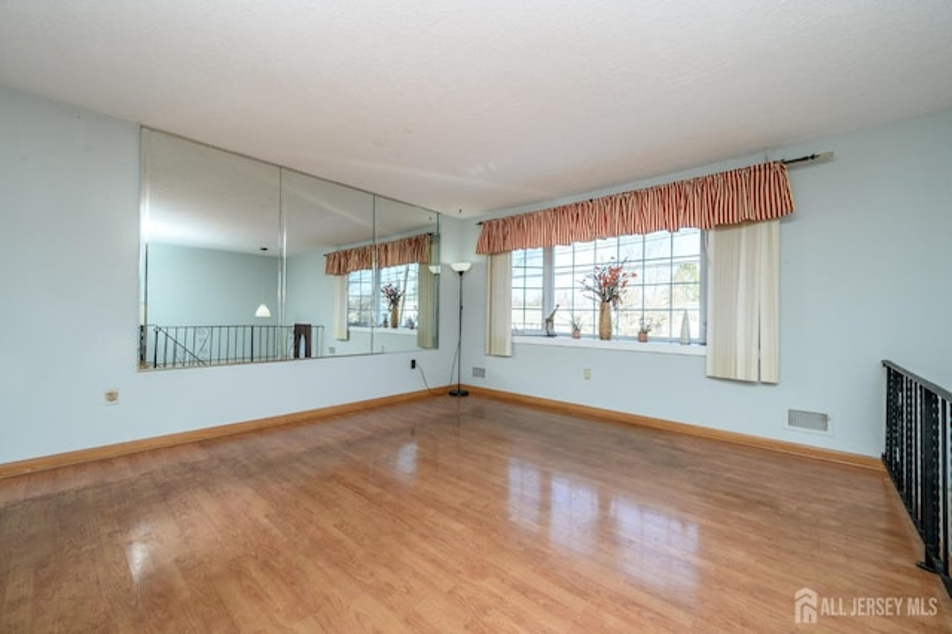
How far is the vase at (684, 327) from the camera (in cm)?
389.6
